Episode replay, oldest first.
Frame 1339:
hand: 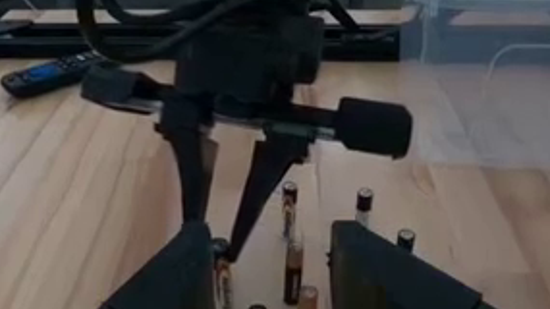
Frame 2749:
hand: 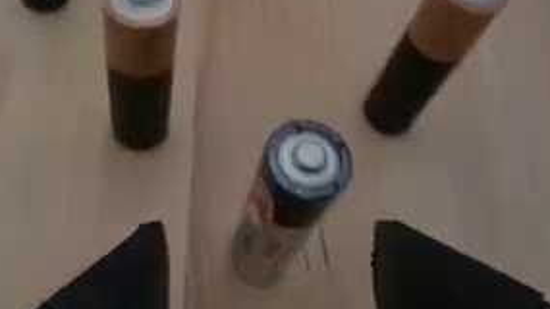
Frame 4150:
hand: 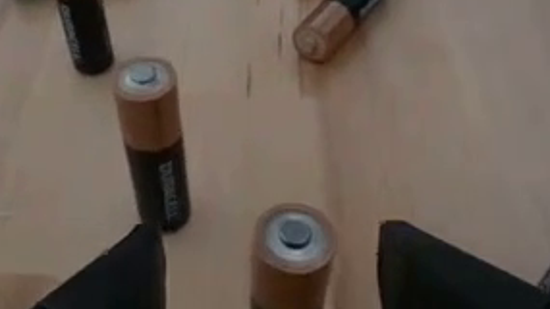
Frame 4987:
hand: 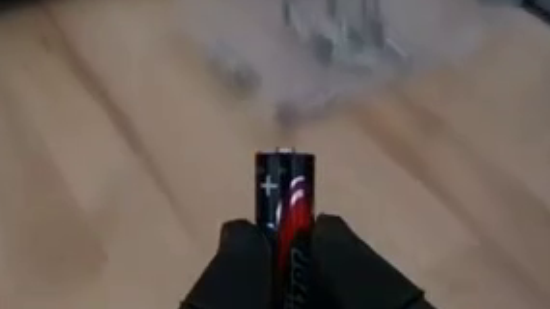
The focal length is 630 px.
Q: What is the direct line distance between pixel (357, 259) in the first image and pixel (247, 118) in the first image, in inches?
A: Approximately 10.3 inches.
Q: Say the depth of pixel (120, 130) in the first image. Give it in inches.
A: Approximately 22.8 inches.
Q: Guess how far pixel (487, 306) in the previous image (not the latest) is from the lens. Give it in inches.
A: Approximately 3.0 inches.
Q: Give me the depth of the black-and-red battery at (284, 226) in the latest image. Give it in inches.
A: Approximately 3.9 inches.
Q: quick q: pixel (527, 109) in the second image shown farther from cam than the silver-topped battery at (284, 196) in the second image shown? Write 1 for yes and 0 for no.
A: 1
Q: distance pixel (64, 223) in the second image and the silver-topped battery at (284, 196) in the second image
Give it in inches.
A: Approximately 2.5 inches.
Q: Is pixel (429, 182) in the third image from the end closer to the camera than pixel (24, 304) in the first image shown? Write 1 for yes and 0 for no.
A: 1
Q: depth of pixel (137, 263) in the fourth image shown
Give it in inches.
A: Approximately 12.7 inches.
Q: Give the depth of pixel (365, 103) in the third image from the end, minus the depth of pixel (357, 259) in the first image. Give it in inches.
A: 2.9 inches.
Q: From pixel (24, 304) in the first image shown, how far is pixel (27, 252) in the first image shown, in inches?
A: Approximately 2.1 inches.
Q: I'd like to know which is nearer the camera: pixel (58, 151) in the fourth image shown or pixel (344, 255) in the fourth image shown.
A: Pixel (344, 255) in the fourth image shown.
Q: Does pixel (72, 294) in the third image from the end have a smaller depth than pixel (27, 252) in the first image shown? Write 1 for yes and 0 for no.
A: 1
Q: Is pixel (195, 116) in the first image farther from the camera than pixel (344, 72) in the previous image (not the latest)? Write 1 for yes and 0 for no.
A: 1
